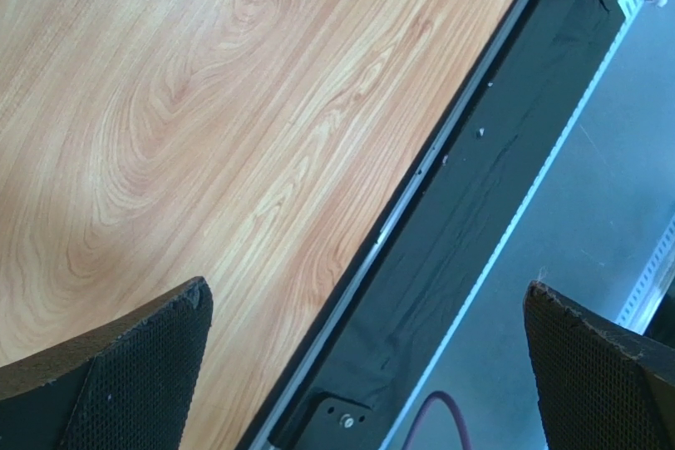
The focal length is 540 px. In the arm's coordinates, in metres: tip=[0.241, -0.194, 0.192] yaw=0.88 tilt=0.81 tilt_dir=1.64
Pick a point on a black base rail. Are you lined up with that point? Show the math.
Black base rail: at (479, 210)
Where the gripper would land if lowered vertically: (156, 163)
Error right in the picture: about 0.267 m
Error up in the picture: about -0.079 m
Picture right, in the arm's axes = (cos(yaw), sin(yaw)) = (cos(0.88), sin(0.88)) = (0.637, 0.771)
Picture up, in the arm's axes = (-sin(yaw), cos(yaw)) = (-0.771, 0.637)
Move = error right * picture right + error up * picture up = 0.267 * (0.637, 0.771) + (-0.079) * (-0.771, 0.637) = (0.231, 0.156) m
New position = tip + move = (0.241, -0.194) + (0.231, 0.156) = (0.472, -0.038) m
Length of the move = sqrt(0.231^2 + 0.156^2) = 0.279 m
Lined up (within 0.02 m)? 0.279 >= 0.02, so no
